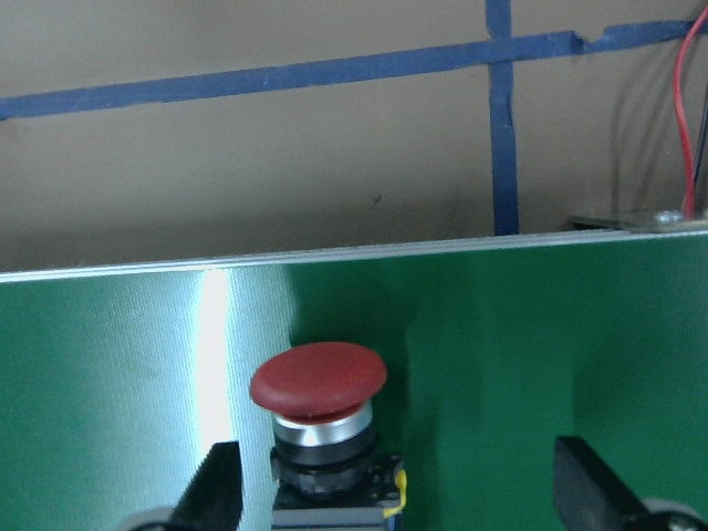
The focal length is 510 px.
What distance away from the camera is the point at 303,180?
9.09 inches

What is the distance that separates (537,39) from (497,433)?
0.158 meters

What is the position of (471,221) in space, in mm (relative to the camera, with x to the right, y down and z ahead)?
(51, -19, 226)

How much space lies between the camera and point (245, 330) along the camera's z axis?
169 mm

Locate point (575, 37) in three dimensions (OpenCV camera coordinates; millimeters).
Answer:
(91, -94, 212)

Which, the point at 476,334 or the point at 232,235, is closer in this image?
the point at 476,334

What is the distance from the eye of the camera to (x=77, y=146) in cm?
24.0

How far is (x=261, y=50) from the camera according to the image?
0.740ft

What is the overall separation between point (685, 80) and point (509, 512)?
0.602 ft

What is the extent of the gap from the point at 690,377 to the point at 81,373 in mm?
198

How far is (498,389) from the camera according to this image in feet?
0.536

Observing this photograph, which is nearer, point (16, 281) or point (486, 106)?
point (16, 281)

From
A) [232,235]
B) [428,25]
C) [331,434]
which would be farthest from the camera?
[232,235]

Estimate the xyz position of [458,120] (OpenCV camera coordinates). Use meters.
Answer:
(0.044, -0.062, 0.221)

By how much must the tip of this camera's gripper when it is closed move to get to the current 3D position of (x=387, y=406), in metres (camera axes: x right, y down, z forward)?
(-0.002, -0.012, 0.008)

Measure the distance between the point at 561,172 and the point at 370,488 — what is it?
0.498ft

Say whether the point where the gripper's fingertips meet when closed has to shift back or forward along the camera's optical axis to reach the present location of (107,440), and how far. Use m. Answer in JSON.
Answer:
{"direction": "forward", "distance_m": 0.020}

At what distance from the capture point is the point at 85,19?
232 mm

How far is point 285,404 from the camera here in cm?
13.8

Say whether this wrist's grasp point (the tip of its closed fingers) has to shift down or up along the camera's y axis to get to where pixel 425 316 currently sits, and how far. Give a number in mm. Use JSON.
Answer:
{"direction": "up", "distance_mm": 41}

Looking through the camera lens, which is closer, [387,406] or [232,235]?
[387,406]

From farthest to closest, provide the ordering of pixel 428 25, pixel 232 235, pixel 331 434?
pixel 232 235
pixel 428 25
pixel 331 434

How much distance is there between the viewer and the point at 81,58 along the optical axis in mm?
234

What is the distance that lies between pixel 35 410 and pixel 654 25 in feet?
0.917

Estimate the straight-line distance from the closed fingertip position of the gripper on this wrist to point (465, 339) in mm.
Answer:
41

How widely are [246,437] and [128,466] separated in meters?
0.045

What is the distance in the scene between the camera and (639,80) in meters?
0.211
